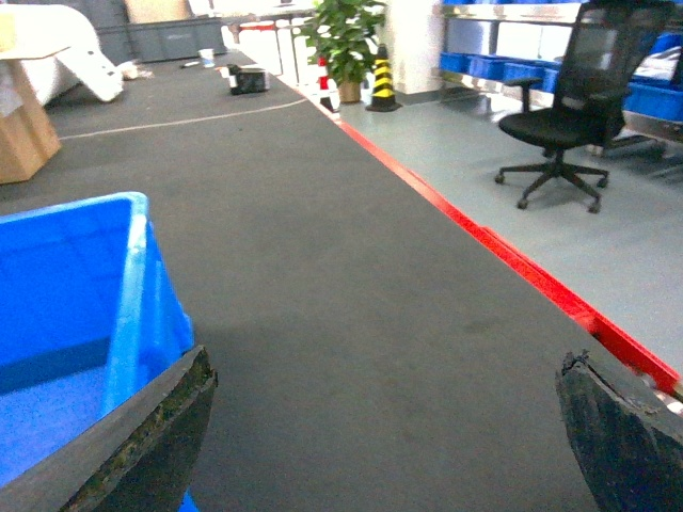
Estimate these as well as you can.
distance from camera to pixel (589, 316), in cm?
50.9 centimeters
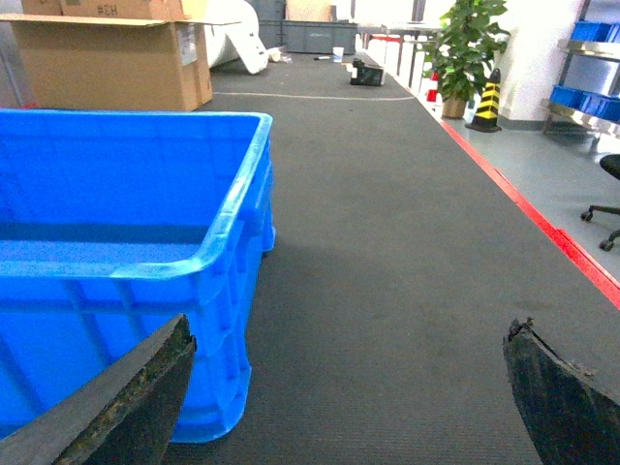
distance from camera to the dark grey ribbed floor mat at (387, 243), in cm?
56.5 centimeters
